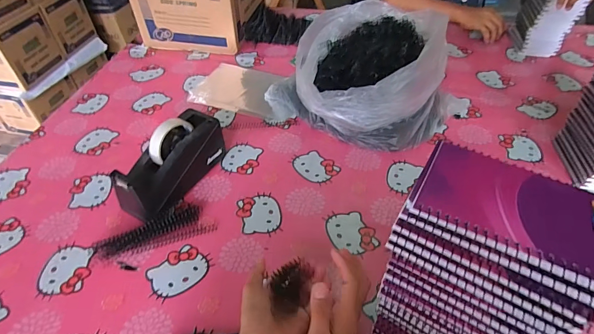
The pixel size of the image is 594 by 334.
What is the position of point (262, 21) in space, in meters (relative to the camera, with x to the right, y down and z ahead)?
(-0.103, -0.432, 1.032)

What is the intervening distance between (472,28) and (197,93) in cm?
80.6

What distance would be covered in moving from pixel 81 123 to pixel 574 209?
0.884 m

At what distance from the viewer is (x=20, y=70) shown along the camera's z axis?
5.730 feet

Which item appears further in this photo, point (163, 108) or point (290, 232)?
point (163, 108)

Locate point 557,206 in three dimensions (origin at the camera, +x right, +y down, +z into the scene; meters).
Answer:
(0.184, 0.028, 0.246)

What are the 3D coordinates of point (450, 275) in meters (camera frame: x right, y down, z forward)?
(0.114, 0.080, 0.259)

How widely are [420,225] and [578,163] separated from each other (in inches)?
22.57

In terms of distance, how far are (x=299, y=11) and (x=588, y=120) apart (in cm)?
87.4

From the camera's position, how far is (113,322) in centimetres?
47.6

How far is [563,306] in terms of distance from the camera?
220 millimetres

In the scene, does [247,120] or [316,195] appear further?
[247,120]

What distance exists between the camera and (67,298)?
0.504 metres

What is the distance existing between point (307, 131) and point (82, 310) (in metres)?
0.491

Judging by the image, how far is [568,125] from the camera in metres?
0.669

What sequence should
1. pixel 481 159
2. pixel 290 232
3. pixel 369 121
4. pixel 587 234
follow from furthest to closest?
pixel 369 121 → pixel 290 232 → pixel 481 159 → pixel 587 234

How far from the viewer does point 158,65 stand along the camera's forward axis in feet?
3.174

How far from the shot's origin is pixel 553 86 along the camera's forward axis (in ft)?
2.823

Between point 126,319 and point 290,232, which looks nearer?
point 126,319

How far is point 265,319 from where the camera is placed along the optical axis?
396 mm

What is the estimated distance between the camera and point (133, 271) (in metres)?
0.530

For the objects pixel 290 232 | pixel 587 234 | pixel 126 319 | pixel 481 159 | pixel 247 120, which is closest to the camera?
pixel 587 234

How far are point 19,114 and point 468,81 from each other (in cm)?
218.4
